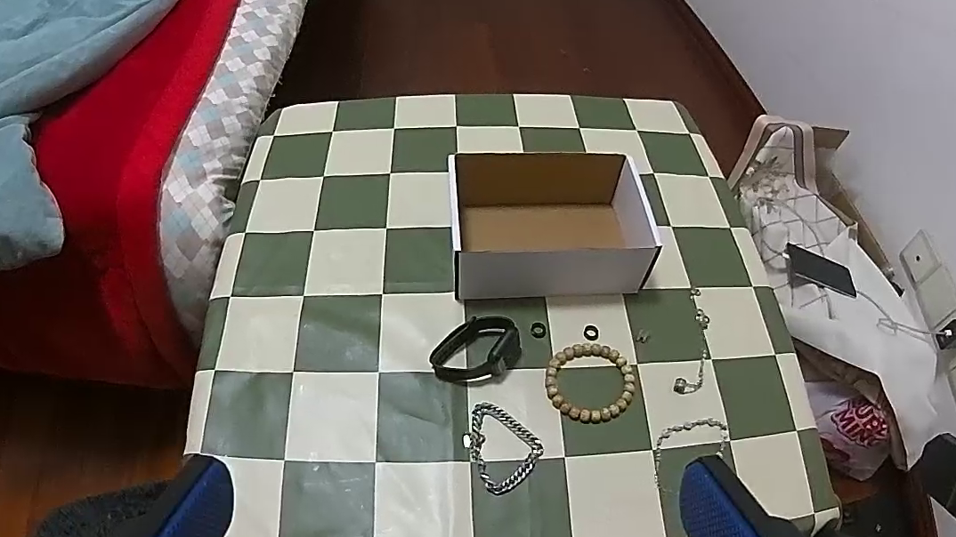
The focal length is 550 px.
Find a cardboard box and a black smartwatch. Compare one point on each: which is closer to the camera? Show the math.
Cardboard box: at (539, 223), depth ≈ 54.7 cm
Black smartwatch: at (505, 352), depth ≈ 43.9 cm
Depths: 43.9 < 54.7
Closer: black smartwatch
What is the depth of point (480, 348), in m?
0.47
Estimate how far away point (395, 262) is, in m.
0.52
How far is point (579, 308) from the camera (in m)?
0.49
